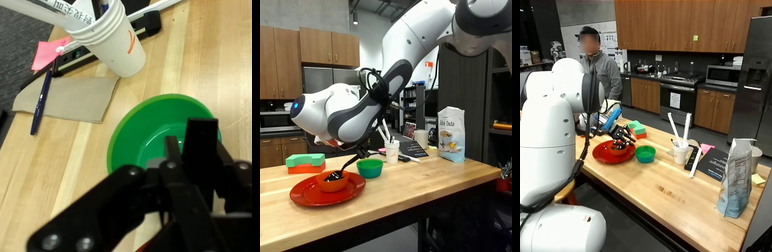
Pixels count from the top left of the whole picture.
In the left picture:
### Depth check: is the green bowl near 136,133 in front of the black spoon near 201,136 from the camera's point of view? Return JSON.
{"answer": false}

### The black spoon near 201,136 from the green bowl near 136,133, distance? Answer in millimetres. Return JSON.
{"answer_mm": 164}

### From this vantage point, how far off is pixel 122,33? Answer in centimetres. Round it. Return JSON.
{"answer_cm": 34}

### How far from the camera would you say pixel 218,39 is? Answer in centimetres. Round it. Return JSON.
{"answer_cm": 35}

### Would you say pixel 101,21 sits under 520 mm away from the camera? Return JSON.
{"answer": true}

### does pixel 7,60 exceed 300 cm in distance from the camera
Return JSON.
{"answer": true}

